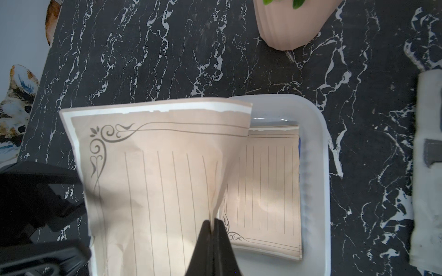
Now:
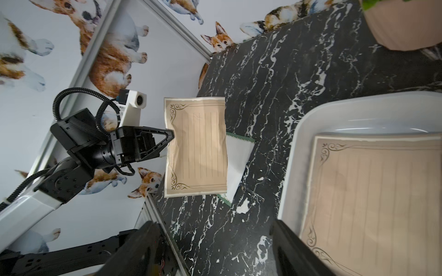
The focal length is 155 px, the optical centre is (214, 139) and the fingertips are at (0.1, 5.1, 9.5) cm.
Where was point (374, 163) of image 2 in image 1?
[263, 149]
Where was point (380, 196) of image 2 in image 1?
[268, 176]
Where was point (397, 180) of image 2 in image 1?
[276, 161]
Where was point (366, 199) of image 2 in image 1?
[259, 180]
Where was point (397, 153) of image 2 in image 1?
[276, 140]
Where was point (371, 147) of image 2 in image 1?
[261, 136]
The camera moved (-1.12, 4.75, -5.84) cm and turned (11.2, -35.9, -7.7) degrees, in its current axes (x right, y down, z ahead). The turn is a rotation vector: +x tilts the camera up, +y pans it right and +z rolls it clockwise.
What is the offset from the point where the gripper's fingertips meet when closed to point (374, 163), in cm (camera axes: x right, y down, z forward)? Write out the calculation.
Same point in image 1: (263, 149)
Lens distortion: small
Corrected for the turn = (263, 149) rotated by (-11.2, 35.9, 7.7) degrees = (425, 218)
Disparity in y = 218 - 163 = 55 px
Pixels from centre = 218 - 139 = 79 px
Depth = (focal length * move down - pixels from centre * move ahead) / disparity = (155 * 4.75 - 79 * (-5.84)) / 55 = (736.25 - (-461.36)) / 55 = 1197.61 / 55 = 21.8 cm
Right of the camera ~ 22.6 cm
Down from the camera ~ 3.1 cm
From the fingertips = (right, down, depth) - fingertips = (22.6, 3.1, 21.8) - (0.1, 5.1, 9.5) = (22.5, -2.0, 12.3) cm
Would closing now pinch that exact spot? no
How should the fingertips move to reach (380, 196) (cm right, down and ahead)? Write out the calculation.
Same point in image 1: (268, 176)
Lens distortion: small
Corrected for the turn = (268, 176) rotated by (-11.2, 35.9, 7.7) degrees = (440, 273)
Disparity in y = 273 - 196 = 77 px
Pixels from centre = 273 - 139 = 134 px
Depth = (focal length * move down - pixels from centre * move ahead) / disparity = (155 * 4.75 - 134 * (-5.84)) / 77 = (736.25 - (-782.56)) / 77 = 1518.81 / 77 = 19.7 cm
Right of the camera ~ 21.2 cm
Down from the camera ~ 6.8 cm
From the fingertips = (right, down, depth) - fingertips = (21.2, 6.8, 19.7) - (0.1, 5.1, 9.5) = (21.1, 1.7, 10.2) cm
Would closing now pinch that exact spot? no
